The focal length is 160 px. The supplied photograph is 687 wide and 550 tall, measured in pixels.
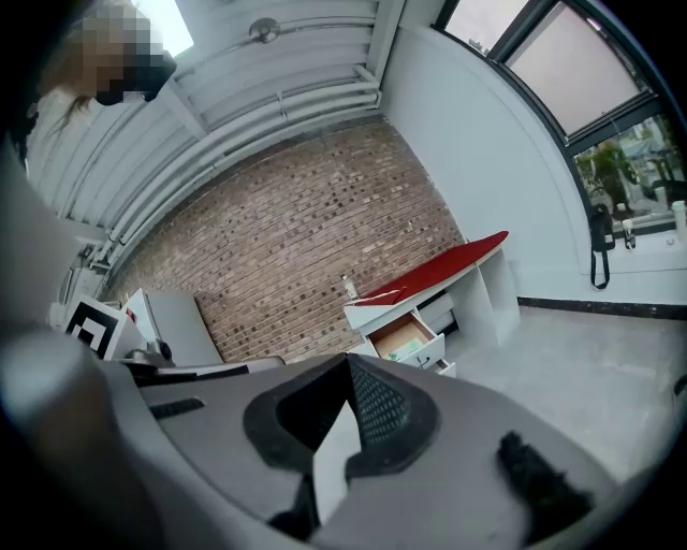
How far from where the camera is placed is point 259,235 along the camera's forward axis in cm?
132.3

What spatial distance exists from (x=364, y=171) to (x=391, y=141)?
0.572m

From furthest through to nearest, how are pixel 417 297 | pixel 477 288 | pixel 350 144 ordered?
pixel 350 144 → pixel 477 288 → pixel 417 297

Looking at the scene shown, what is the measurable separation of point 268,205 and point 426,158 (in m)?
1.652

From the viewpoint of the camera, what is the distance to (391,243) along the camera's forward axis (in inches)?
55.46

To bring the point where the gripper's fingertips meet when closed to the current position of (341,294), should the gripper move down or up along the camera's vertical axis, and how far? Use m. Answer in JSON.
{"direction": "down", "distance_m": 0.112}

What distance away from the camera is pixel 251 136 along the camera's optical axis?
1113 mm

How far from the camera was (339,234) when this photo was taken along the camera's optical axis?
4.517 feet

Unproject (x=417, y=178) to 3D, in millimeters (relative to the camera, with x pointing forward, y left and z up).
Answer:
(1457, -725, 1003)

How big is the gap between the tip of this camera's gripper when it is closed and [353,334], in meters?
1.332

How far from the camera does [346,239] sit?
1379 millimetres

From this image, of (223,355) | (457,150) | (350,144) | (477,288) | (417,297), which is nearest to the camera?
(417,297)

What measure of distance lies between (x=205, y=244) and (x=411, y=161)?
228.6 cm

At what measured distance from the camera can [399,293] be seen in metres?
0.863

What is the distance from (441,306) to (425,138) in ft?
5.346

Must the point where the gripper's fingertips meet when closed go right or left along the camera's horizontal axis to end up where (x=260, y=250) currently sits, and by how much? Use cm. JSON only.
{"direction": "left", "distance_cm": 75.9}

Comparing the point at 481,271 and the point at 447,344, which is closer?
the point at 481,271

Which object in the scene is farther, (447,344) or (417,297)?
(447,344)

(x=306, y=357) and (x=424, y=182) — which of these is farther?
(x=424, y=182)

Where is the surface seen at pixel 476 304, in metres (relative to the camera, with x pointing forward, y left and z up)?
(0.976, -0.928, -0.210)

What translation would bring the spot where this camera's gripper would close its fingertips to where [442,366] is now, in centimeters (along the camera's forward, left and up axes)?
(60.4, -50.9, -42.8)

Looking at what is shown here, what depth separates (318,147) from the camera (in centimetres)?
139.7

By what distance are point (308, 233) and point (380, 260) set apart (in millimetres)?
669

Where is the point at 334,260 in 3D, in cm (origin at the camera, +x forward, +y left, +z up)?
(136.5, 10.9, 12.7)

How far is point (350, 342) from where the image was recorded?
1351 mm

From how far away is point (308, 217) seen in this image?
1.362 metres

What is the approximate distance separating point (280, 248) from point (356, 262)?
2.206ft
